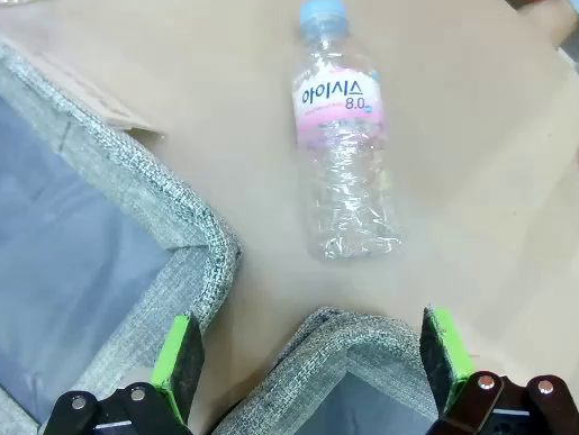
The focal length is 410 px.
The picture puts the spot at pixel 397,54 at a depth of 28.4cm.
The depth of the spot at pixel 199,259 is 22.0cm.
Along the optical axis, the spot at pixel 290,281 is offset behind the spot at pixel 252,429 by 9.4cm.
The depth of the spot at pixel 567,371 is 27.0cm.
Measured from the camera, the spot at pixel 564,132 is 29.6cm away.
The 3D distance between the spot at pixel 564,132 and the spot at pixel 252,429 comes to 33.6cm.
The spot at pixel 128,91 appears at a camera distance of 25.9cm.
